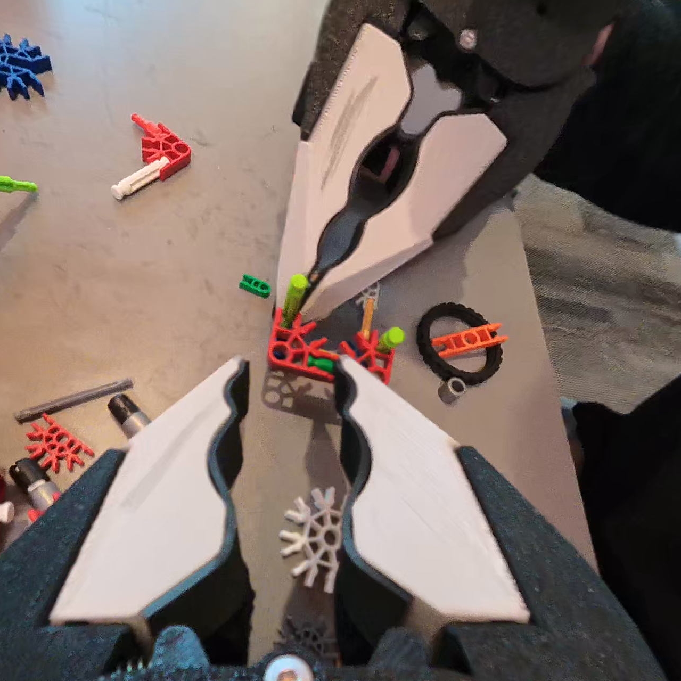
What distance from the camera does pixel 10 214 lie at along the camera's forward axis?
0.180 metres

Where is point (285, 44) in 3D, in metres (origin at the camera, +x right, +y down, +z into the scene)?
(-0.040, -0.186, 0.311)

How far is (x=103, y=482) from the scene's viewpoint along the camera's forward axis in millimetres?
77

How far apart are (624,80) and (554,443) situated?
197 millimetres

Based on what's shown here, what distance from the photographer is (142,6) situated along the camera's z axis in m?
0.281

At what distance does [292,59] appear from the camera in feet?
1.001

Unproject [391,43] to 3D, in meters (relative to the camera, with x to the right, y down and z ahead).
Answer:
(0.015, -0.096, 0.165)

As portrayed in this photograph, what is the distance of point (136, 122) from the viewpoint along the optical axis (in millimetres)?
227

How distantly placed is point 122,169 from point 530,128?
0.177 m

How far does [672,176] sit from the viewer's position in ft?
1.017

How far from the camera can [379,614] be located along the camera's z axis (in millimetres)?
65

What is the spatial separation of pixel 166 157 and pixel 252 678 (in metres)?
0.228

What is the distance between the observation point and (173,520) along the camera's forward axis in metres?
0.070

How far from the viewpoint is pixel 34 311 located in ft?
0.532

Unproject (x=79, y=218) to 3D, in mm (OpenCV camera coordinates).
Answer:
(-118, -52, 191)
